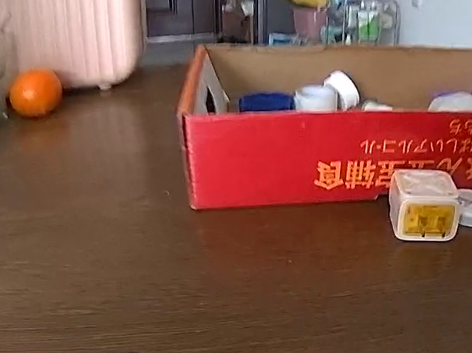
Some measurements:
Q: I'd like to know the width of the white container at (424, 198).
A: 0.044 metres B: 0.066 metres
A: A: 0.044 metres
